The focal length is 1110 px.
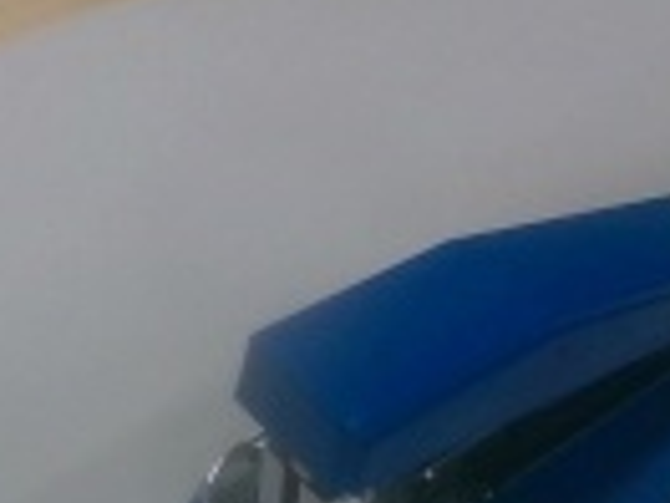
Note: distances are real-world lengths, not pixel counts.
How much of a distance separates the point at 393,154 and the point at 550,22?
0.298 feet

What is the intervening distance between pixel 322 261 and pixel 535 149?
2.92 inches

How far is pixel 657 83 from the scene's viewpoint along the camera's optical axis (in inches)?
12.79

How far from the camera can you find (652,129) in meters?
0.307

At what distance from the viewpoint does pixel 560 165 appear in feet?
0.957

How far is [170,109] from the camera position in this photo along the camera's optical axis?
301 millimetres

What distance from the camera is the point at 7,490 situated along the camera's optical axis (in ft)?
0.657

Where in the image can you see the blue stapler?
[510, 444]

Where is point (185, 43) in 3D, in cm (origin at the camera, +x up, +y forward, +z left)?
(6.2, 32.8, 4.6)

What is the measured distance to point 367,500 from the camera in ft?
0.546

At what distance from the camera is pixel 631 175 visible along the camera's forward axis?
11.40 inches

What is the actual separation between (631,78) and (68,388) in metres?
0.190

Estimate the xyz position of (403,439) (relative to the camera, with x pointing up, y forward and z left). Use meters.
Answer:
(-0.025, 0.148, -0.009)

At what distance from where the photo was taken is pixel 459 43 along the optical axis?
33.6 centimetres
